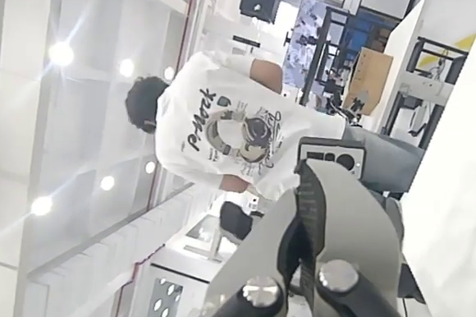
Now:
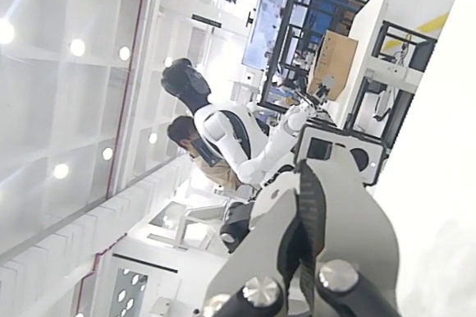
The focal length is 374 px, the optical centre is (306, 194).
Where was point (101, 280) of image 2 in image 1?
[139, 289]
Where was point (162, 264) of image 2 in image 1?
[197, 275]
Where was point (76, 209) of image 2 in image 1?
[119, 219]
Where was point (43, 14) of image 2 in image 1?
[98, 38]
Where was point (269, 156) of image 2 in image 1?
hidden
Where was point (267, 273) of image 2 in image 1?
on the gripper
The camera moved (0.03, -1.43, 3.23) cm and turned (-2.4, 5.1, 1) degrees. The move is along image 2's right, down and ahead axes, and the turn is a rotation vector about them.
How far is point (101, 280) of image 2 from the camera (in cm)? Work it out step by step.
Match in image 1: (139, 289)
Lens distortion: too large to triangulate
Depth ≈ 527.8 cm
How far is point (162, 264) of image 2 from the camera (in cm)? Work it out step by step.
Match in image 1: (197, 275)
Lens distortion: small
Corrected for the turn = (197, 275) rotated by (2.4, -5.1, -1) degrees = (162, 263)
Disparity in y = 263 - 264 = -1 px, too small to triangulate
Depth ≈ 539.7 cm
